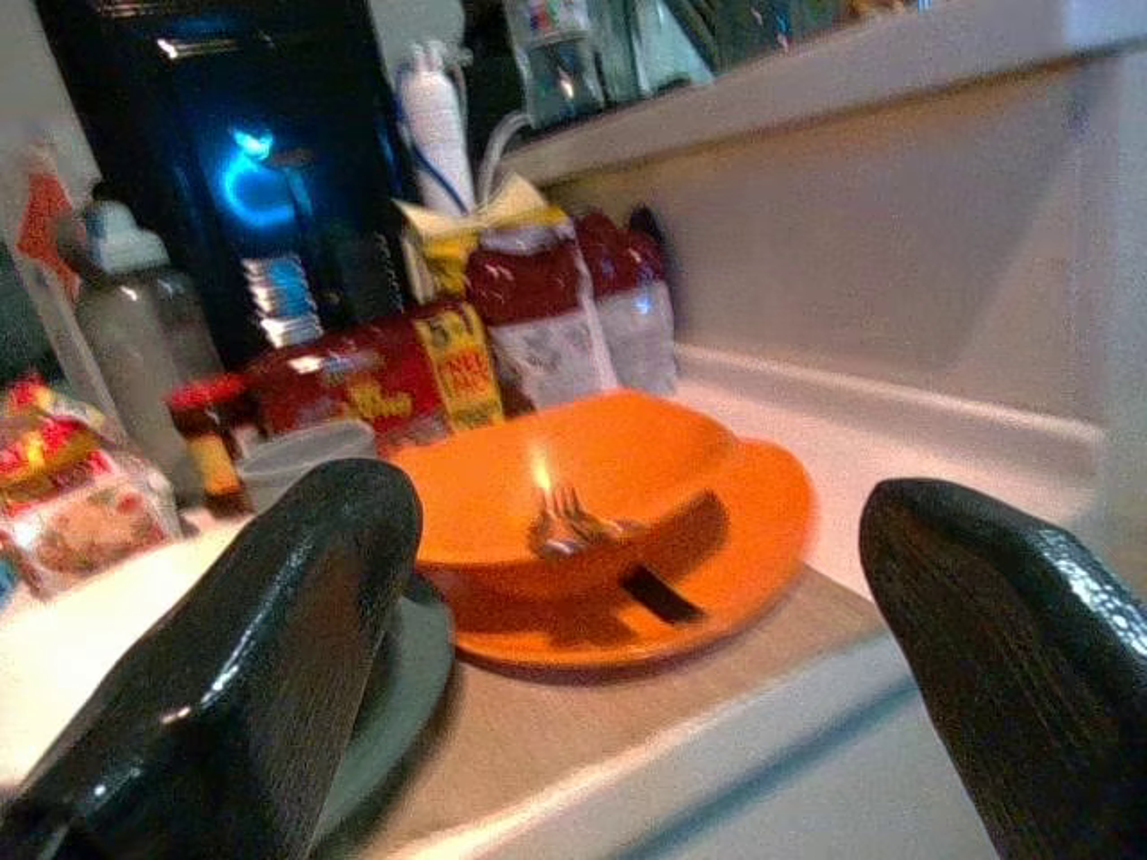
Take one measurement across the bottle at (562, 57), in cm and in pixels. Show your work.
True size ~ 8.2 cm
Endpoints: (519, 64), (595, 53)
Size in pixels = sqrt((595 - 519)**2 + (64 - 53)**2) = 77 px
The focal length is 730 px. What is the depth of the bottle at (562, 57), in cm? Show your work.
Depth = focal length * true size / size in pixels = 730 * 8.2 / 77 = 77.7 cm
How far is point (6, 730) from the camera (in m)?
0.287
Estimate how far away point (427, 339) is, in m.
0.565
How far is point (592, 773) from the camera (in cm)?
26.6
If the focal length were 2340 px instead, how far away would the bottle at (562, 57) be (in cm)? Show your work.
Depth = focal length * true size / size in pixels = 2340 * 8.2 / 77 = 249.2 cm
